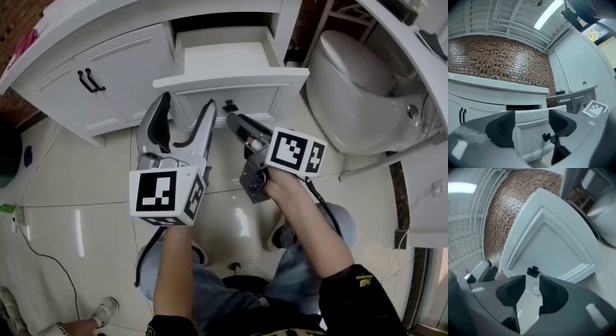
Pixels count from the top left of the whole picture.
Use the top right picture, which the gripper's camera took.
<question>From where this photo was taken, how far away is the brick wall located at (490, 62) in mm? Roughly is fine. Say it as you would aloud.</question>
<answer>Seven hundred fifteen millimetres.</answer>
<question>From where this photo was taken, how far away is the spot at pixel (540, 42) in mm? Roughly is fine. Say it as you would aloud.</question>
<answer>One thousand six hundred forty-three millimetres.</answer>
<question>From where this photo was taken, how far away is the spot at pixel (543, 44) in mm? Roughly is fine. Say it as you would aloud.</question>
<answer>One thousand seven hundred twenty-one millimetres.</answer>
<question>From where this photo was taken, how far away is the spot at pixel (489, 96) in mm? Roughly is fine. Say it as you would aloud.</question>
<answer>Two hundred thirty-nine millimetres.</answer>
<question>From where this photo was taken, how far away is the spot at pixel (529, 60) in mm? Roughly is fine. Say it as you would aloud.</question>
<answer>One thousand one hundred seventy-three millimetres.</answer>
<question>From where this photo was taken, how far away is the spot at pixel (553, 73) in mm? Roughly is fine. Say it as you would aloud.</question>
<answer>One thousand four hundred sixty millimetres.</answer>
